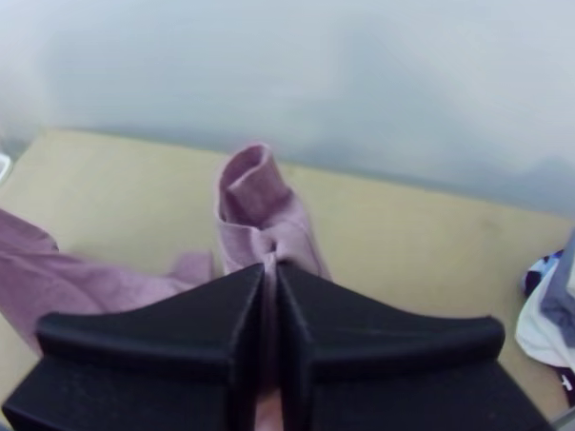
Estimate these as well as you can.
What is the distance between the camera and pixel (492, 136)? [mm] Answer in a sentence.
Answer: Looking through the camera, pixel (492, 136) is about 383 millimeters away.
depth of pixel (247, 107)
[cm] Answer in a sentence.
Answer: In camera coordinates, pixel (247, 107) has a depth of 46 centimeters.
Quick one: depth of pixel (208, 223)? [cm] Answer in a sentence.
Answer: The distance from the camera to pixel (208, 223) is 42 centimeters.
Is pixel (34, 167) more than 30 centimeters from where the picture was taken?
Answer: yes
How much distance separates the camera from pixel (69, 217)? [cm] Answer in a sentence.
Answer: From the lens, pixel (69, 217) is about 44 centimeters away.
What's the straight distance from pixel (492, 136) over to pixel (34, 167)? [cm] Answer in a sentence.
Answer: A straight line from pixel (492, 136) to pixel (34, 167) would be 82 centimeters long.
